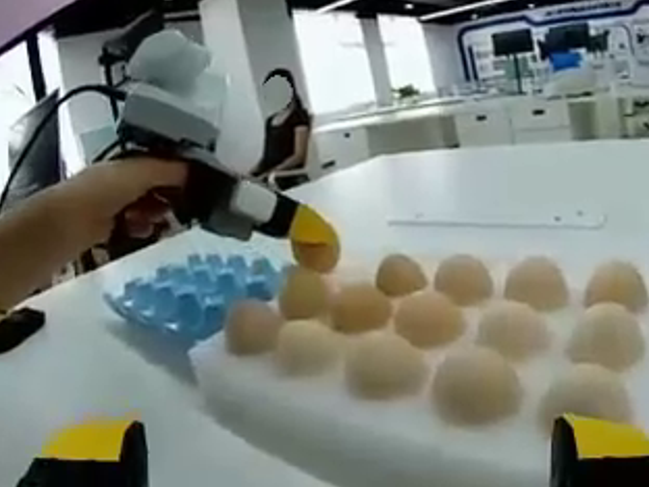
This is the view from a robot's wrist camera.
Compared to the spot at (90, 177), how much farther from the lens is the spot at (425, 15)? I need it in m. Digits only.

5.16

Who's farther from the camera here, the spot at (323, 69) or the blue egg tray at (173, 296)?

spot at (323, 69)

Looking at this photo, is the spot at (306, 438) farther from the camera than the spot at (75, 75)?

no

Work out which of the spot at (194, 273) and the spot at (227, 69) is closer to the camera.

spot at (194, 273)

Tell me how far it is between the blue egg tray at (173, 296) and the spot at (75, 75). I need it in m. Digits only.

4.90

